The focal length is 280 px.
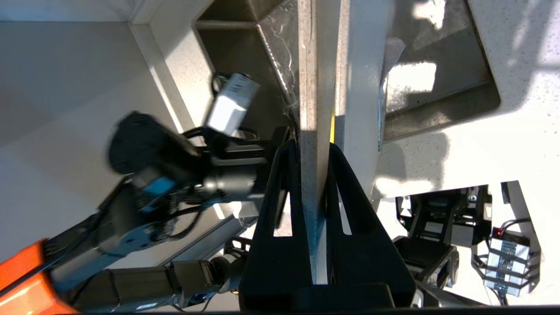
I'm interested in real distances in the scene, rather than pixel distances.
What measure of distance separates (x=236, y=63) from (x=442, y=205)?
94.5 cm

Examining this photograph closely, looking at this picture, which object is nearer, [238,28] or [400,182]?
[400,182]

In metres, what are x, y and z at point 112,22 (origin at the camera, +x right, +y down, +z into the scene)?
(-0.425, -0.339, 0.697)

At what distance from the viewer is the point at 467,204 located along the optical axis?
1.13 meters

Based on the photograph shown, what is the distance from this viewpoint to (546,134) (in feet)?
1.15

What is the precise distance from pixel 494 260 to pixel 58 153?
134.2cm

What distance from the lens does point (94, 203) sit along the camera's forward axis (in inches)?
26.34

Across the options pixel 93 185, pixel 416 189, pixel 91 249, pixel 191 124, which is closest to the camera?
pixel 91 249

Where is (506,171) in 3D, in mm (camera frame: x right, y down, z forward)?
(318, 20, 389)

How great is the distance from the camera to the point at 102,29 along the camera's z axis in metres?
0.70

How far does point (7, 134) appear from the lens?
57.0 centimetres

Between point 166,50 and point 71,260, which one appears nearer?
point 71,260

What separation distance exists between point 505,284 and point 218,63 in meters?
1.18

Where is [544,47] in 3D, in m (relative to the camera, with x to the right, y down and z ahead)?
(0.323, -0.135, 0.338)

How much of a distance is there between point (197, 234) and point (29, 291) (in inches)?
21.17

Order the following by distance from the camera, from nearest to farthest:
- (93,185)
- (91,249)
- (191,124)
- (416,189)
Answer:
(91,249) → (416,189) → (93,185) → (191,124)

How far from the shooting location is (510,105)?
0.37 metres

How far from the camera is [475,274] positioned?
1.13m

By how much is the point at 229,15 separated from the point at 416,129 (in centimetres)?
55.4

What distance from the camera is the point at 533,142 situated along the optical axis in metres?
0.36

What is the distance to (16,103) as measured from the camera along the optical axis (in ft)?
1.98

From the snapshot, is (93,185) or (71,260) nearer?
(71,260)

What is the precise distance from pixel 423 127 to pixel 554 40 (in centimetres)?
18.1
